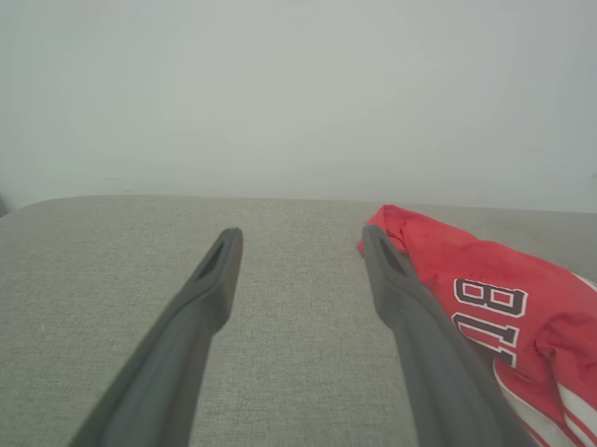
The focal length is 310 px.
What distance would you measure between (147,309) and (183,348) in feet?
0.780

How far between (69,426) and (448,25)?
0.724m

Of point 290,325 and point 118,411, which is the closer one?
point 118,411

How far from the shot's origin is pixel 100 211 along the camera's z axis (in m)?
0.426

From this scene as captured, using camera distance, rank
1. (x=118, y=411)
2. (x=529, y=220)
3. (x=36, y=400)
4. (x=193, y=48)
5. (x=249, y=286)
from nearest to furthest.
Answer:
(x=118, y=411) < (x=36, y=400) < (x=249, y=286) < (x=529, y=220) < (x=193, y=48)

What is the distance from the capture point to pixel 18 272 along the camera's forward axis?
0.312 meters

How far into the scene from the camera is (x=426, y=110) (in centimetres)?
59.8

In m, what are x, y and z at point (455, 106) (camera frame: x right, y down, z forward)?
(0.321, -0.241, 0.594)

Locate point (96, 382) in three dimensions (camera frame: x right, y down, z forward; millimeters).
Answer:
(-142, 112, 219)

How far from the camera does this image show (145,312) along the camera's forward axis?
270 millimetres

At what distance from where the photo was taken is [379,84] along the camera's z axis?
57.2 centimetres

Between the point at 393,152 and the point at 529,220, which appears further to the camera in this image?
the point at 393,152

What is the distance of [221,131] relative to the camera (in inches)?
24.46

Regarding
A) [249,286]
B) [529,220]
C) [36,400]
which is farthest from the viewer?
[529,220]

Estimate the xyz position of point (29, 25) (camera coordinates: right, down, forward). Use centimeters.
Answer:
(-47.4, -34.8, 52.1)

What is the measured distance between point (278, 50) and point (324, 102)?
12.4cm

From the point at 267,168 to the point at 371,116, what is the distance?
0.798ft

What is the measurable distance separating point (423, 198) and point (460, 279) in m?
0.474

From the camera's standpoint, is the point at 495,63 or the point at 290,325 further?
the point at 495,63

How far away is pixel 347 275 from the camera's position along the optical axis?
31.9 centimetres

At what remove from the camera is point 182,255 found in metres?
0.338

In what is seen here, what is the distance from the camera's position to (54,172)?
0.675m

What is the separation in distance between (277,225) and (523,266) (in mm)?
270
